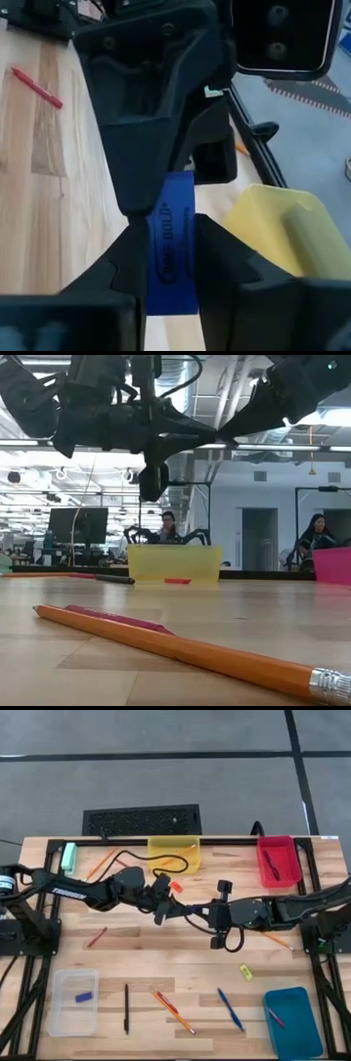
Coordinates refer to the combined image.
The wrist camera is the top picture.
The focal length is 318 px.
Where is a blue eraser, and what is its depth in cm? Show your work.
Location: (174, 242)
Opposite edges: (171, 173), (171, 315)
Apparent span = 315 - 173 = 142 px
Physical span ≈ 4.7 cm
Depth = focal length × physical span / apparent span = 318 × 4.7 / 142 = 10.5 cm
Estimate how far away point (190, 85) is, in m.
0.131
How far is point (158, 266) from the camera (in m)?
0.102
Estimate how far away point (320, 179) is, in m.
2.355
